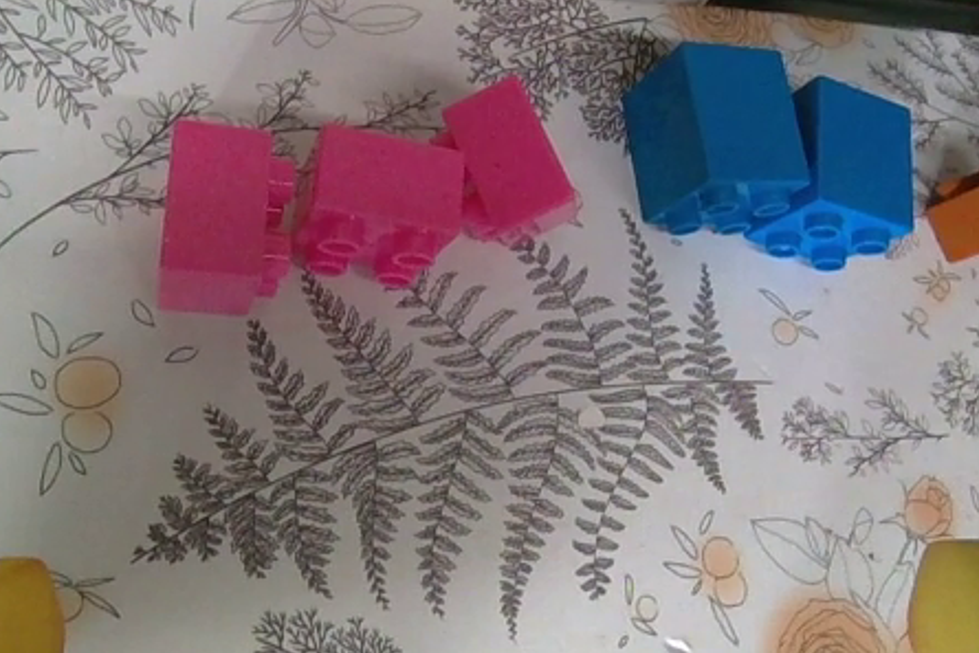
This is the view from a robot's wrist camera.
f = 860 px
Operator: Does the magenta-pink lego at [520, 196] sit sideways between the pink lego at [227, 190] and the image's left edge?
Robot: No.
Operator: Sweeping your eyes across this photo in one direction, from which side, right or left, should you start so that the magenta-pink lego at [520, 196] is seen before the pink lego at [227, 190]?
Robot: Right.
